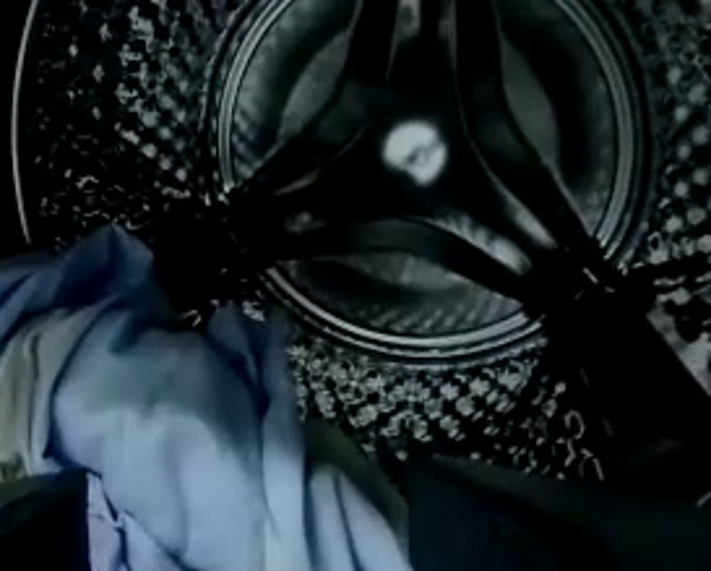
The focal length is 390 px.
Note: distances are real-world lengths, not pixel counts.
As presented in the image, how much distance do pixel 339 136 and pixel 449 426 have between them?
0.346 metres

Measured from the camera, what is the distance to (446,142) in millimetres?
431

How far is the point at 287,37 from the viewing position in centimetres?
40.2

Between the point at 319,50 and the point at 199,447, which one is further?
the point at 319,50

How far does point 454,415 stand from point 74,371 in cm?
39.2

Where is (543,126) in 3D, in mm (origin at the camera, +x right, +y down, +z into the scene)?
(203, -161, 397)

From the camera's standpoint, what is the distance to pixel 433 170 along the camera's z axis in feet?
1.463

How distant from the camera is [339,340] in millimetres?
540

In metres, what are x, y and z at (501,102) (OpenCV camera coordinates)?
(0.159, -0.185, 0.394)

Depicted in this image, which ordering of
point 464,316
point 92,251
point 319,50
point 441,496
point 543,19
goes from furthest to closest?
point 464,316, point 319,50, point 543,19, point 92,251, point 441,496

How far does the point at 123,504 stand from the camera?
11.6cm

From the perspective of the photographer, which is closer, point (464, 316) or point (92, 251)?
point (92, 251)

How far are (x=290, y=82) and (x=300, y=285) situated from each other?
0.267 metres

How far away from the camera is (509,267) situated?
0.472 m

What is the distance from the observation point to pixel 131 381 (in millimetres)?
131

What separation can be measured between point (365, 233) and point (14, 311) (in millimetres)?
396

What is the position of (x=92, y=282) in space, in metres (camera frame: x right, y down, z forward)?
(-0.128, 0.000, 0.164)

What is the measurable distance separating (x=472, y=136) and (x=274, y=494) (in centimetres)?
40.2

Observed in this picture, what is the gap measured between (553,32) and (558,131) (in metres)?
0.101

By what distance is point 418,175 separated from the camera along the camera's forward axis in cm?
45.2

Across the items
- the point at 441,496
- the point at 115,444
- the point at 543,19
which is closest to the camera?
the point at 441,496

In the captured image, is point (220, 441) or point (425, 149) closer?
point (220, 441)

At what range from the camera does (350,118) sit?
1.445 feet
